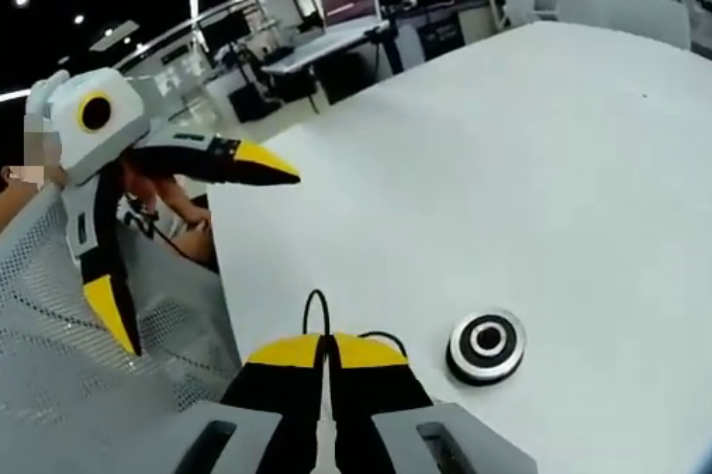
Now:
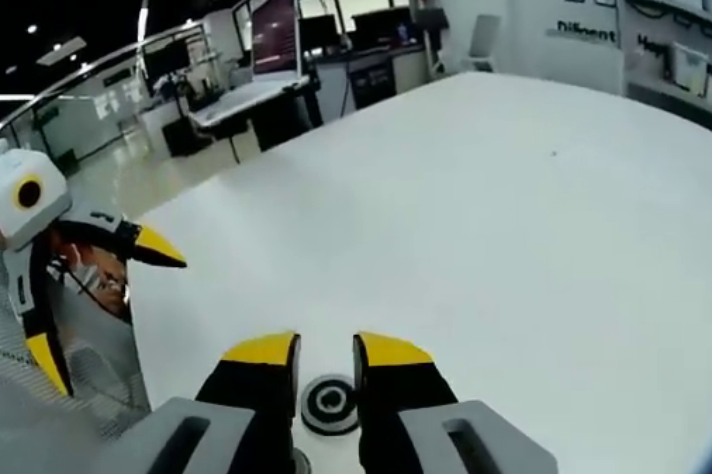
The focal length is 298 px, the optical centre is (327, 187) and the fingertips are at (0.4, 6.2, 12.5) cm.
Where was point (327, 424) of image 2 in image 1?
[484, 369]
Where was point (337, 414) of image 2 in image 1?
[493, 357]
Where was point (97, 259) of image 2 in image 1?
[177, 204]
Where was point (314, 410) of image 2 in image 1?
[468, 352]
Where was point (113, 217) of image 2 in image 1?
[202, 136]
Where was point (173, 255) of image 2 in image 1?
[284, 168]
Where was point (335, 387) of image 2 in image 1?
[492, 323]
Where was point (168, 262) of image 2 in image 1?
[277, 177]
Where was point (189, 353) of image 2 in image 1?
[280, 301]
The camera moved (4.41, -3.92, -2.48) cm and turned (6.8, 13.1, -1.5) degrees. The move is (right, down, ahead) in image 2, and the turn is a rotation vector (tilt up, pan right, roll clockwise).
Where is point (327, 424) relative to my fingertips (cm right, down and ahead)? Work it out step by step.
In image 1: (484, 369)
Lens distortion: too large to triangulate
Estimated depth ≈ 13.9 cm
Right of the camera ≈ 0.0 cm
Down from the camera ≈ 14.4 cm
Offset = (right, down, depth) − fingertips = (0.0, 14.4, 13.9) − (0.4, 6.2, 12.5) = (-0.4, 8.2, 1.4) cm
Would closing now pinch that exact spot? no
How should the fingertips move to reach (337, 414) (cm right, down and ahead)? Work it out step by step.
In image 1: (493, 357)
Lens distortion: too large to triangulate
Estimated depth ≈ 14.3 cm
Right of the camera ≈ 0.6 cm
Down from the camera ≈ 13.8 cm
Offset = (right, down, depth) − fingertips = (0.6, 13.8, 14.3) − (0.4, 6.2, 12.5) = (0.2, 7.6, 1.8) cm
Would closing now pinch that exact spot? no
